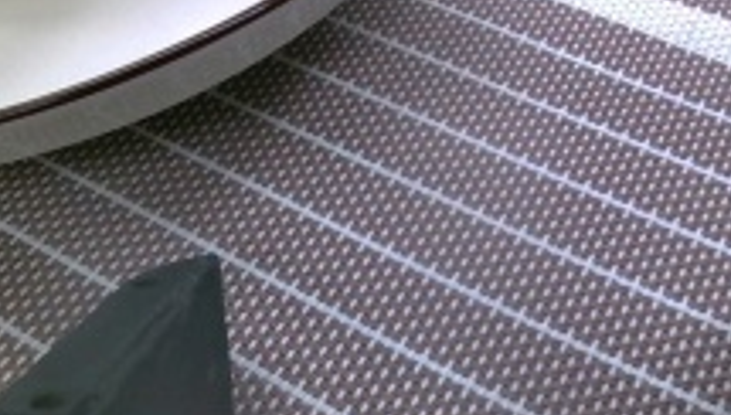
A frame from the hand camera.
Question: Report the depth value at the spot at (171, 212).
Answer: about 0.123 m

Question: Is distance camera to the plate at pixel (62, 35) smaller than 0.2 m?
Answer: yep

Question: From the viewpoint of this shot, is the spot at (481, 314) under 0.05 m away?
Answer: nope

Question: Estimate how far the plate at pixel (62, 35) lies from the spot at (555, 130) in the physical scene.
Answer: about 0.088 m

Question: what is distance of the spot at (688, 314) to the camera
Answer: about 0.105 m

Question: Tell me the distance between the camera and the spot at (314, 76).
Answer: about 0.136 m

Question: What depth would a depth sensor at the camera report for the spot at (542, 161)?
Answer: about 0.122 m

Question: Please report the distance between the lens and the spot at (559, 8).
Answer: about 0.141 m

